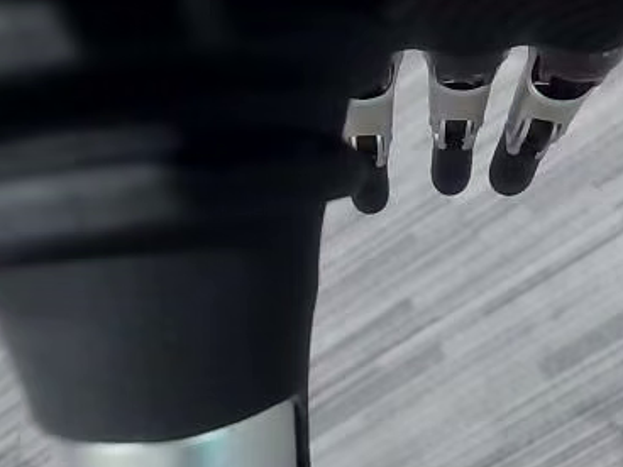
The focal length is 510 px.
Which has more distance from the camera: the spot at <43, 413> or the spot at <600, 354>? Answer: Looks like the spot at <600, 354>.
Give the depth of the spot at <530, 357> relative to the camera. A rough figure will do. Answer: Roughly 24 in.
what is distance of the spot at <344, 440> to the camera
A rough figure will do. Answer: The spot at <344, 440> sits about 27 in away.
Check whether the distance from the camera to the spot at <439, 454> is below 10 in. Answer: No
